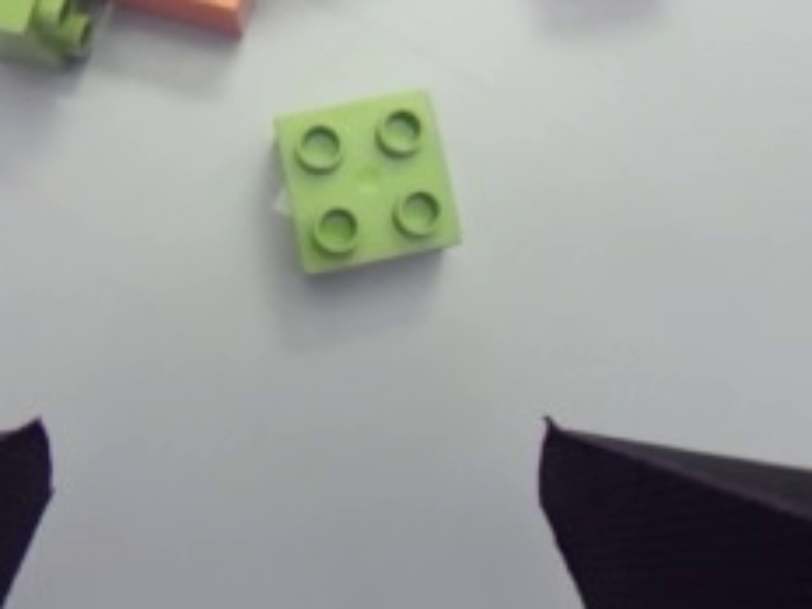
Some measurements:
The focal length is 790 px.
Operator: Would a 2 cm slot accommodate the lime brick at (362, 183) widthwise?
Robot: No
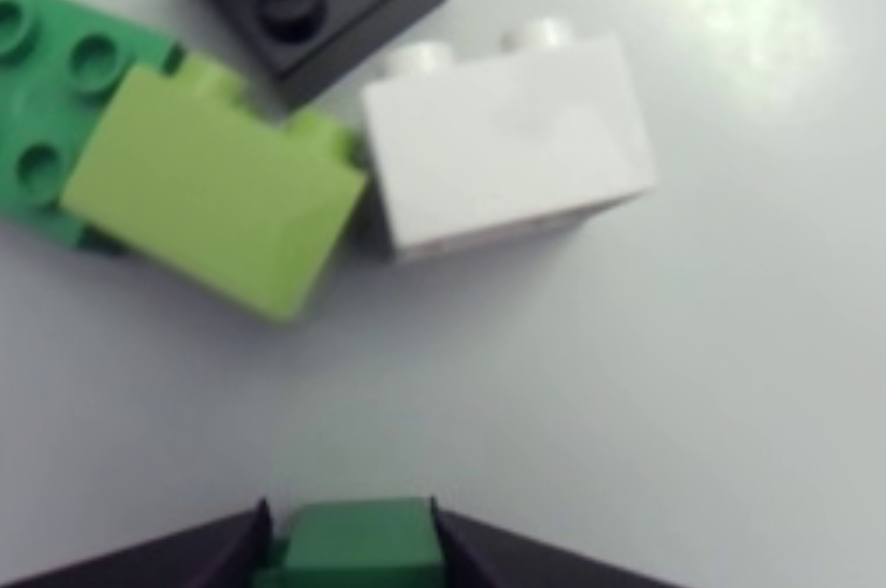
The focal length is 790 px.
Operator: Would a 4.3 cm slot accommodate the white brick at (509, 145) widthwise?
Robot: Yes
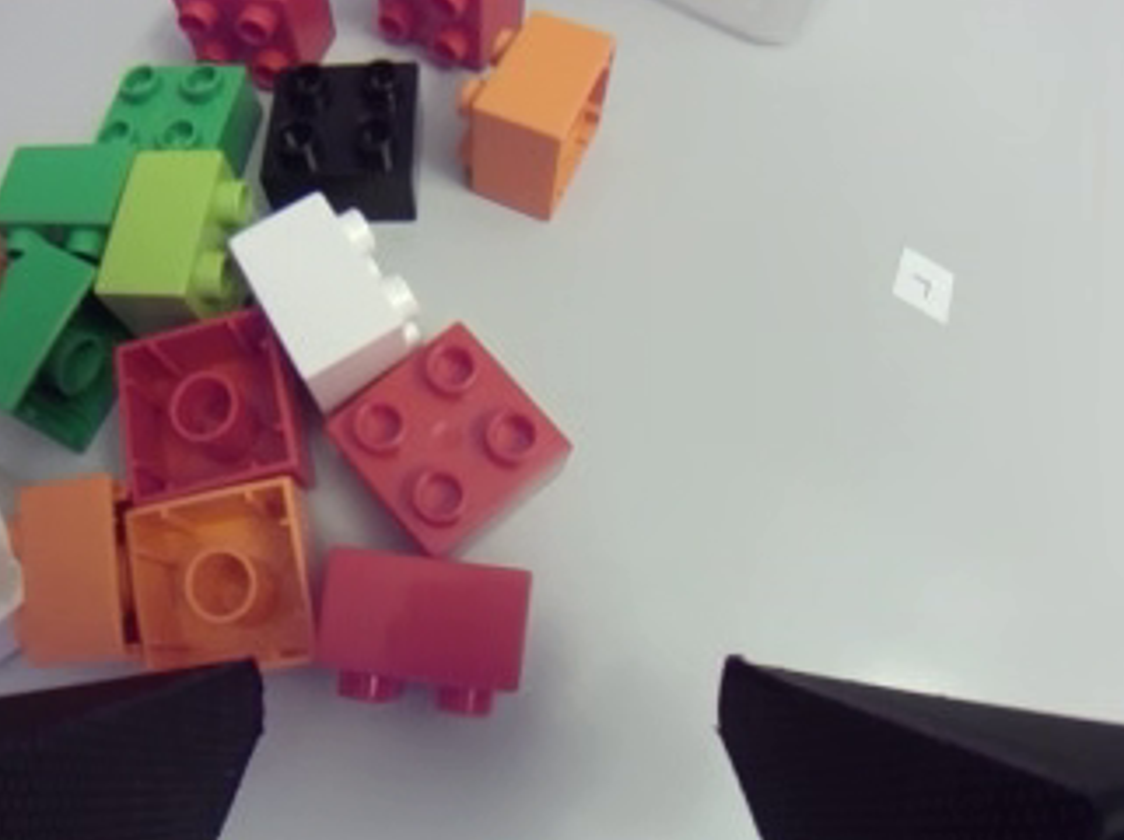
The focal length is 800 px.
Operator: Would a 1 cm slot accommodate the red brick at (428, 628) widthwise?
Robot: No
